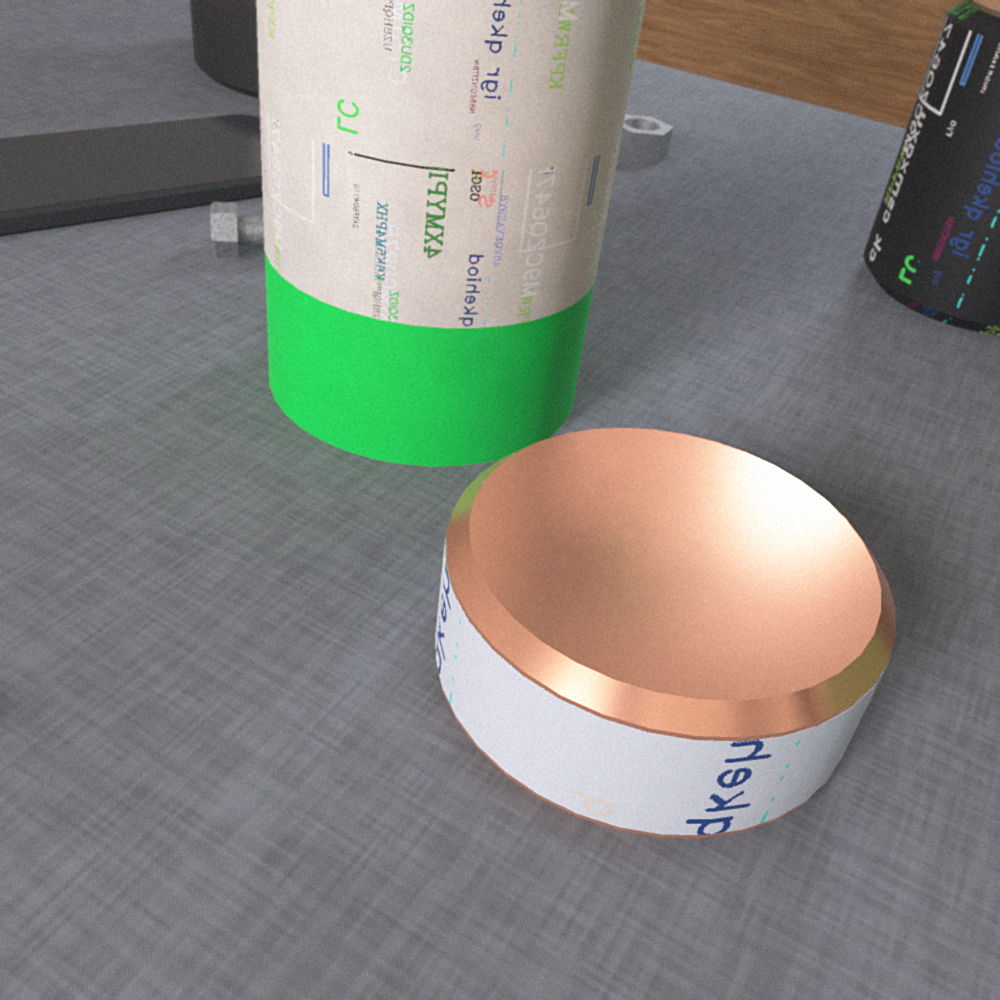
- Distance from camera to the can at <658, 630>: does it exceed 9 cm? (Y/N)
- Y
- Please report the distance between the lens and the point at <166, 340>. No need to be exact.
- approximately 30 cm
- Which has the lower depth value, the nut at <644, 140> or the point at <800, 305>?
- the point at <800, 305>
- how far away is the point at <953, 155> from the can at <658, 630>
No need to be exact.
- approximately 25 cm
